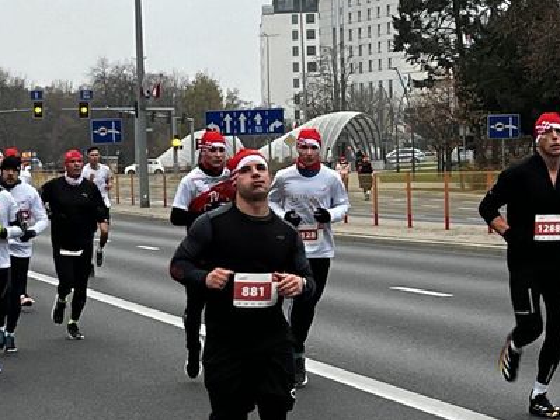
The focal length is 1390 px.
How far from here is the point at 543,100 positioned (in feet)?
193

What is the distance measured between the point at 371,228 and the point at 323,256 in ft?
74.7

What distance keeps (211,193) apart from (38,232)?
2.73 meters

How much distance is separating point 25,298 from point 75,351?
4.99 metres

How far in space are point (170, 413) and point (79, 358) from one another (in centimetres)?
318

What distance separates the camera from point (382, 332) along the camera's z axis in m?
13.8

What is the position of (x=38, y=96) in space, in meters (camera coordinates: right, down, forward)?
(-11.36, -5.36, 64.95)

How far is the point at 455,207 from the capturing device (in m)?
36.2

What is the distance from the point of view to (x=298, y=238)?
662 centimetres

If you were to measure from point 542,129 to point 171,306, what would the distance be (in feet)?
28.0

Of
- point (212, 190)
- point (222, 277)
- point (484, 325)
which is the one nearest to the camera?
point (222, 277)

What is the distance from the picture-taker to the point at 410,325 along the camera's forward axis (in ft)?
47.0

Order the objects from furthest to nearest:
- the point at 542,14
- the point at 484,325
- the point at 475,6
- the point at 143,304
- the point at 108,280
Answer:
1. the point at 475,6
2. the point at 542,14
3. the point at 108,280
4. the point at 143,304
5. the point at 484,325

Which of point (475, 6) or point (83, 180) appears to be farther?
point (475, 6)

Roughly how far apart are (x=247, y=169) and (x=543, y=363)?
330cm

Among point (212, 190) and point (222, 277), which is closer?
point (222, 277)

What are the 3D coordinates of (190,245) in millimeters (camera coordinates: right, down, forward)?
(-426, 167, 6571)

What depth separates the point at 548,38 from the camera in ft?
159

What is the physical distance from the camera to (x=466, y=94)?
66682 millimetres

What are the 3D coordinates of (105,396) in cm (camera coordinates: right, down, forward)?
(-129, 139, 1024)

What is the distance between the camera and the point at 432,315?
1516 cm

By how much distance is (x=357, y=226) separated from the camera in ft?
112
